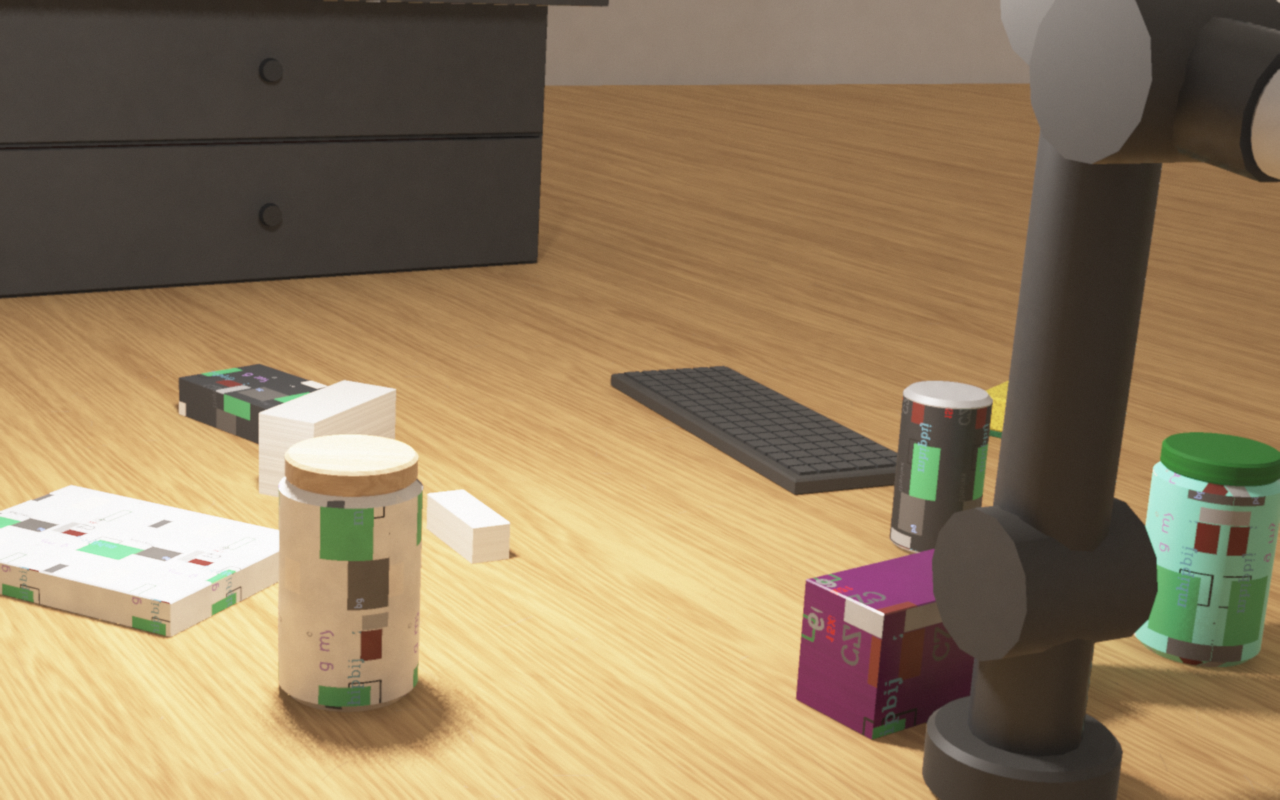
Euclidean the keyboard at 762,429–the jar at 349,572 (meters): 0.66
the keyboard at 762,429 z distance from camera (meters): 1.61
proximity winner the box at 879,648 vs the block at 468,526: box
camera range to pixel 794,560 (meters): 1.33
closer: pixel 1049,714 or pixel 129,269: pixel 1049,714
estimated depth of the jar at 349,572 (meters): 1.02
